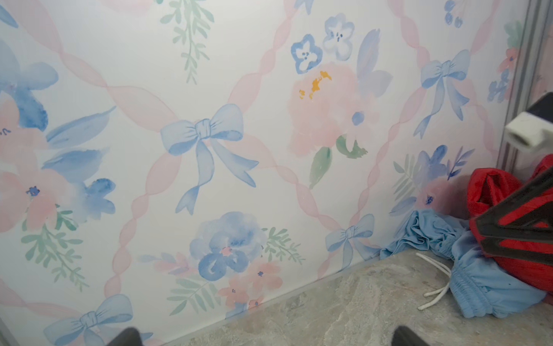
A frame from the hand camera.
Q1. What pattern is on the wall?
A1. The wall has a watercolour-style pattern of pink and blue flowers, ribbons and bows.

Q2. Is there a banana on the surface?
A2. No, there isn't one.

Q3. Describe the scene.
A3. A grey, mottled surface sits against a white wall decorated with pastel flowers, ribbons and bows. On the right, a light blue garment with a white cord lies beside some red fabric. Part of a dark gripper-like object with a pale tip is visible at the right edge.

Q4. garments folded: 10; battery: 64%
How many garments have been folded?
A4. 10 garments have been folded.

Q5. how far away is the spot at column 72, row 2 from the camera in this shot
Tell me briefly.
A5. About 35.0 centimeters.

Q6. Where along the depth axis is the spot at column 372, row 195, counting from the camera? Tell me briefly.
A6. It's 62.9 centimeters away.

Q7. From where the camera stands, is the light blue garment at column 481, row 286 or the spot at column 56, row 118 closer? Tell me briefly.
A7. That's the spot at column 56, row 118.

